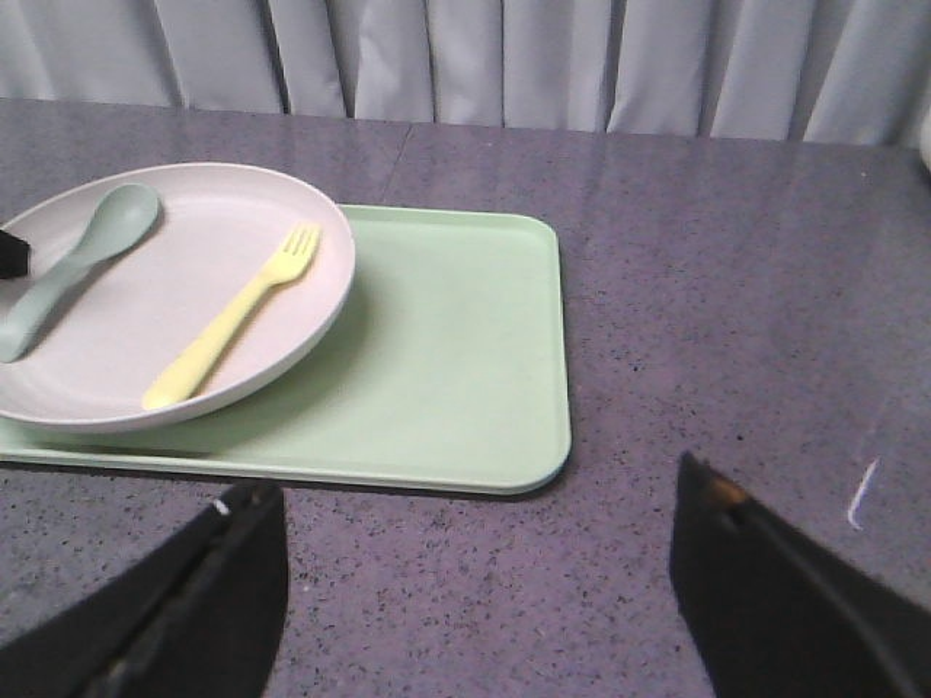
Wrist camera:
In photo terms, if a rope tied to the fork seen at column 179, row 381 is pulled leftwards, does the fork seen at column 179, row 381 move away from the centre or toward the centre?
away from the centre
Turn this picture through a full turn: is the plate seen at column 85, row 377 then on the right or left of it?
left
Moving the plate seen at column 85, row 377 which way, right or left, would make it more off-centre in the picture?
left
